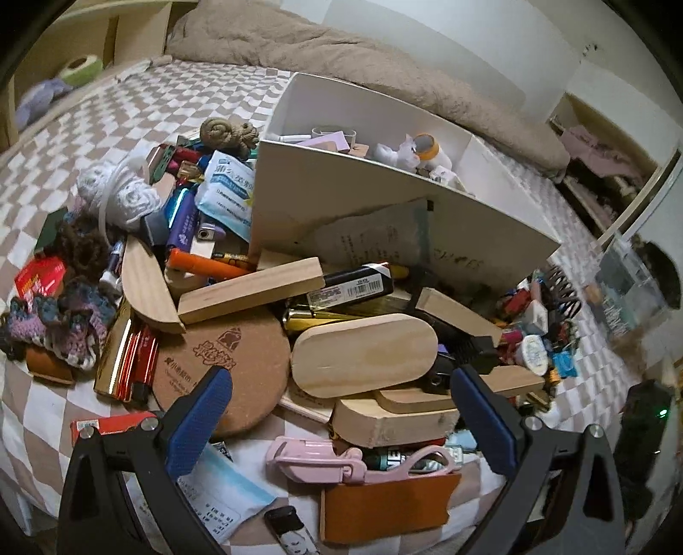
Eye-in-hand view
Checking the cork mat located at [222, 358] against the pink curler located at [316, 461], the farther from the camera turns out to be the cork mat.
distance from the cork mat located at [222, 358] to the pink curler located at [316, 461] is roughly 8 cm
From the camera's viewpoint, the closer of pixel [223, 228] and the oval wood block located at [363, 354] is the oval wood block located at [363, 354].
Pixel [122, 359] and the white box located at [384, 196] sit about 20 cm from each other.
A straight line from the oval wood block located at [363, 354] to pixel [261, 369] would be 6 cm long.
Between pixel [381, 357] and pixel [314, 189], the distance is 11 cm.
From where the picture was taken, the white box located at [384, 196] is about 16 cm away.
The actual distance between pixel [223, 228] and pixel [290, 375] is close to 13 cm.
